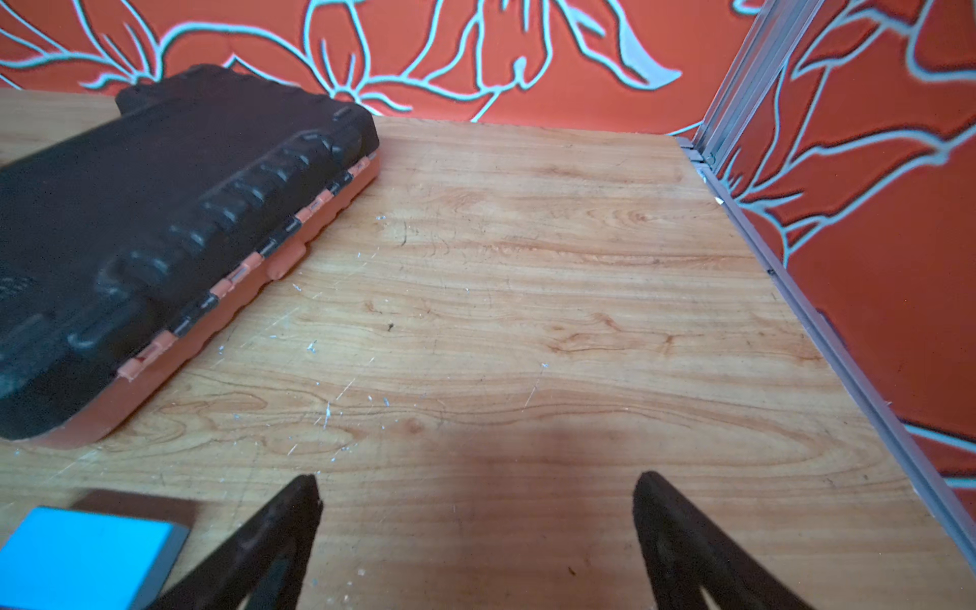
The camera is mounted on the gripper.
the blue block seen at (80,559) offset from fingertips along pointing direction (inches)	0.4
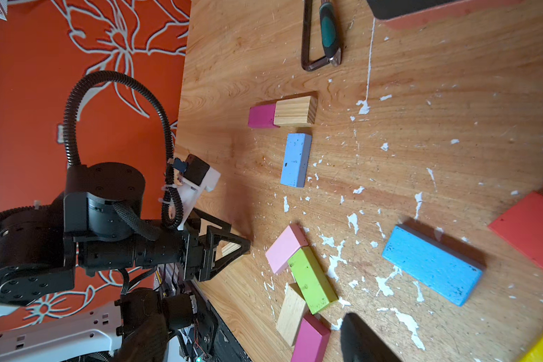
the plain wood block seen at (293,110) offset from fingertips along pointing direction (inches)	9.7
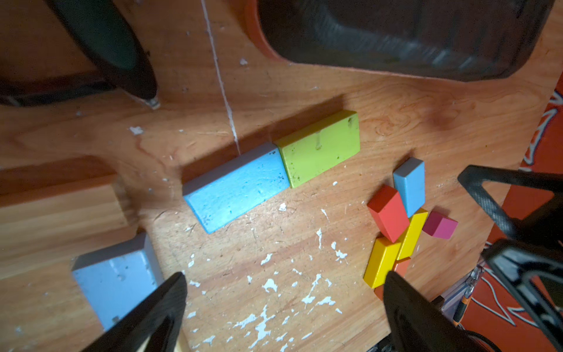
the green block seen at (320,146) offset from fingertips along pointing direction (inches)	2.4
